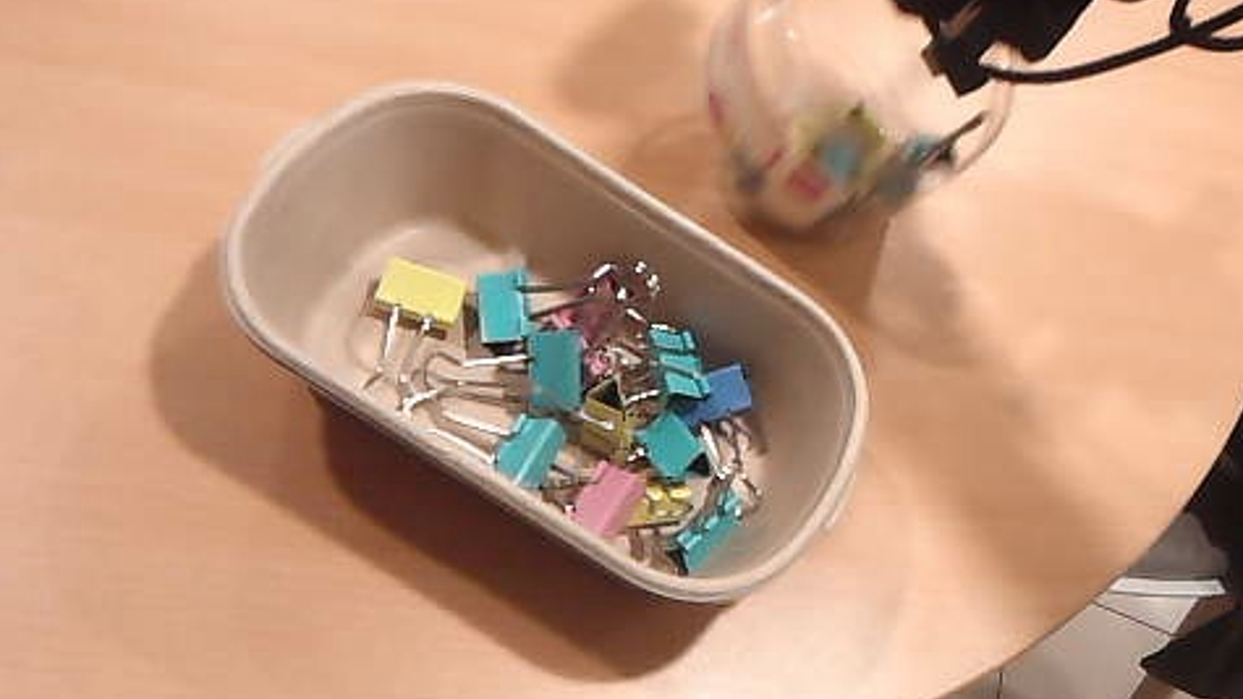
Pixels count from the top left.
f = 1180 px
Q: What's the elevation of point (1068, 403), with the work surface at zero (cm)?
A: 0.0
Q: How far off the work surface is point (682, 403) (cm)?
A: 1.8
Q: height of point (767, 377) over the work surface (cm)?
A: 2.4
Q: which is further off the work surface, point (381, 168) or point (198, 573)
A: point (381, 168)
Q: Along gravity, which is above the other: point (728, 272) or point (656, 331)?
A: point (728, 272)
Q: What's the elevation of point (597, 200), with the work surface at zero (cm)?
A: 4.3
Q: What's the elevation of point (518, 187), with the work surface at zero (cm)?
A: 3.0
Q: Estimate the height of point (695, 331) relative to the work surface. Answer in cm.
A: 2.0
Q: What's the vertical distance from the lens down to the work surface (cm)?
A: 34.8
